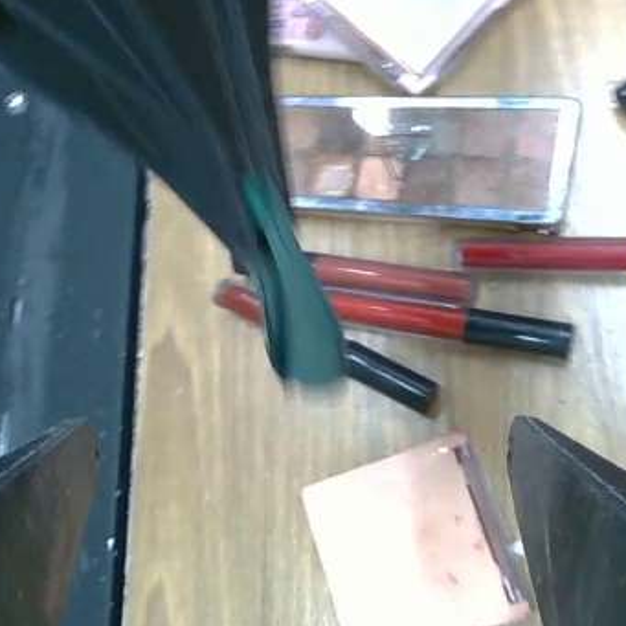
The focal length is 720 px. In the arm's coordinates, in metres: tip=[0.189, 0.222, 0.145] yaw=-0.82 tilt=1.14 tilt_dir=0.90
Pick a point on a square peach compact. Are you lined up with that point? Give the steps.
Square peach compact: pixel (415, 544)
Where the gripper would land if lowered straight down: (419, 473)
Offset right in the image ≈ -0.003 m
Offset up in the image ≈ -0.025 m
Image right, in the arm's axes = (cos(yaw), sin(yaw)) = (cos(-0.82), sin(-0.82)) = (0.682, -0.731)
Image up, in the arm's axes = (-sin(yaw), cos(yaw)) = (0.731, 0.682)
Move = offset right × image right + offset up × image up = -0.003 × (0.682, -0.731) + (-0.025) × (0.731, 0.682) = (-0.020, -0.015) m
New position = tip + move = (0.189, 0.222) + (-0.020, -0.015) = (0.169, 0.207) m
Distance to move = √((-0.020)² + (-0.015)²) = 0.025 m
Lined up (within 0.02 m)? 0.025 ≥ 0.02, so no
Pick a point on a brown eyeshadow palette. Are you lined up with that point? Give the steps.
Brown eyeshadow palette: pixel (456, 158)
Where the gripper would land if lowered straight down: (419, 473)
Offset right in the image ≈ 0.020 m
Offset up in the image ≈ 0.122 m
Image right, in the arm's axes = (cos(yaw), sin(yaw)) = (cos(-0.82), sin(-0.82)) = (0.682, -0.731)
Image up, in the arm's axes = (-sin(yaw), cos(yaw)) = (0.731, 0.682)
Move = offset right × image right + offset up × image up = 0.020 × (0.682, -0.731) + 0.122 × (0.731, 0.682) = (0.103, 0.069) m
New position = tip + move = (0.189, 0.222) + (0.103, 0.069) = (0.292, 0.291) m
Distance to move = √(0.103² + 0.069²) = 0.124 m
Lined up (within 0.02 m)? 0.124 ≥ 0.02, so no
